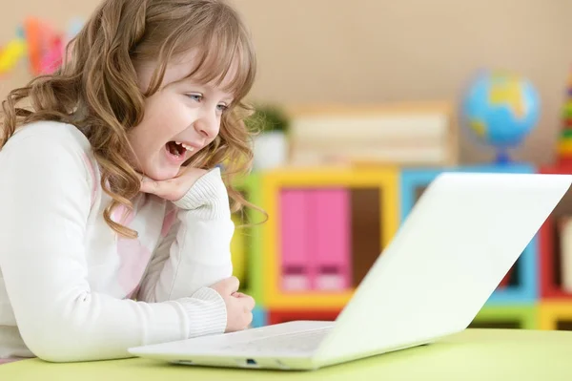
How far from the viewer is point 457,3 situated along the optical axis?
3.01 m

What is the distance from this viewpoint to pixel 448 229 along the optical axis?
0.76 metres

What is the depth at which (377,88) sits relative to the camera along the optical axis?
3.05 metres

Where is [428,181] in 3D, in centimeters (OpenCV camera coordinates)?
(41, -2, 266)

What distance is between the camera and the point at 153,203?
1222 mm

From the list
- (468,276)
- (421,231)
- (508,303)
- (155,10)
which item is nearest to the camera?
(421,231)

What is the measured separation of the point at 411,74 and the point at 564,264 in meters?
0.80

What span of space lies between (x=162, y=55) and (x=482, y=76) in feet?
6.18

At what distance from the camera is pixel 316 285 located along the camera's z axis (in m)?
2.69

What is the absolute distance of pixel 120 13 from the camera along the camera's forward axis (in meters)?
1.13

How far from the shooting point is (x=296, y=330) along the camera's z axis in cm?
102

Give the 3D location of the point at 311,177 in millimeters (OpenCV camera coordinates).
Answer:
(74, -39, 2705)

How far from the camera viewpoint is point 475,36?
2990 millimetres

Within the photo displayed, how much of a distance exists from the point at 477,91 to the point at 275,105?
633 mm

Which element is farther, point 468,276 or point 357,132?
point 357,132

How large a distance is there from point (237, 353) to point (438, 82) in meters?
2.33

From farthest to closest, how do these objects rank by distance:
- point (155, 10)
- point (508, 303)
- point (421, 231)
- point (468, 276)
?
point (508, 303) → point (155, 10) → point (468, 276) → point (421, 231)

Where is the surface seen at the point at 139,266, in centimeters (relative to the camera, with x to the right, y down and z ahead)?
(-19, 10, 120)

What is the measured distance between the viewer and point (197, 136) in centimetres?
117

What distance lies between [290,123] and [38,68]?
0.83m

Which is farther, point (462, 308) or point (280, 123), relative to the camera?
point (280, 123)

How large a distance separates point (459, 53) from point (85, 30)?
79.5 inches

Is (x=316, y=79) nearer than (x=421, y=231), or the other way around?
(x=421, y=231)
